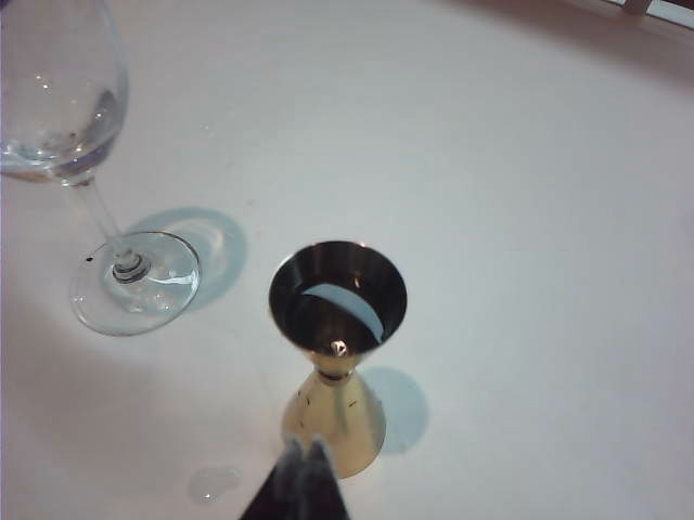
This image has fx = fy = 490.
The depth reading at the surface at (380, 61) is 452 mm.
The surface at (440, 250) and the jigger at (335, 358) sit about 188 mm from each other.
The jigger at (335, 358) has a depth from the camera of 152 mm.
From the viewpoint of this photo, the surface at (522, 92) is 429 mm away.
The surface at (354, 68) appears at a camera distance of 444 mm.
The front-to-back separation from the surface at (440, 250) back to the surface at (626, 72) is 125 mm.
